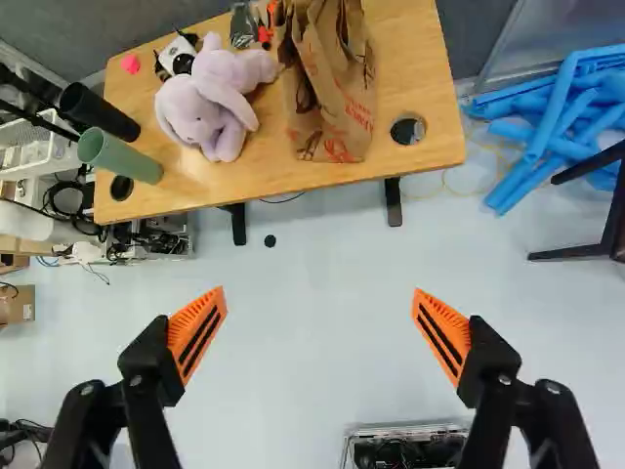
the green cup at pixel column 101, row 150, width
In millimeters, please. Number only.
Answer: 74
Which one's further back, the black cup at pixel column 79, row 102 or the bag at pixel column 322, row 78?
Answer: black cup
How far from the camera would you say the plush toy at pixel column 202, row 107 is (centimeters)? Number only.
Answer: 48.0
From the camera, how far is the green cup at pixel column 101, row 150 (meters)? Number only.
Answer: 0.515
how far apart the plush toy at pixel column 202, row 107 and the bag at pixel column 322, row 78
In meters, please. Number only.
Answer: 0.309
